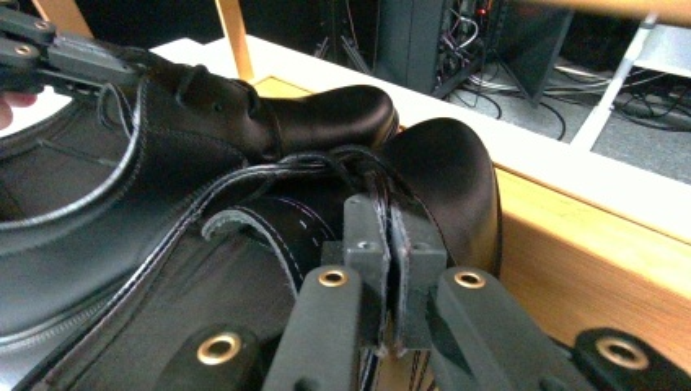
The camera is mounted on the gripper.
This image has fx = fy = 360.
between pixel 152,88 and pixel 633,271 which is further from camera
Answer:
Pixel 633,271
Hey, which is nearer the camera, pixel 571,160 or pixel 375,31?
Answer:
Pixel 571,160
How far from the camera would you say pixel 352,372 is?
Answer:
4.9 cm
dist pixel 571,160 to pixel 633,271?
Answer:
11.8 cm
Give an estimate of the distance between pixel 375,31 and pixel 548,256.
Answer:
154.0 cm
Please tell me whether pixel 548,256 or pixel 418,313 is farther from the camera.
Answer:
Pixel 548,256
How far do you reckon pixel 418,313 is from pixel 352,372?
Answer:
3.1 cm
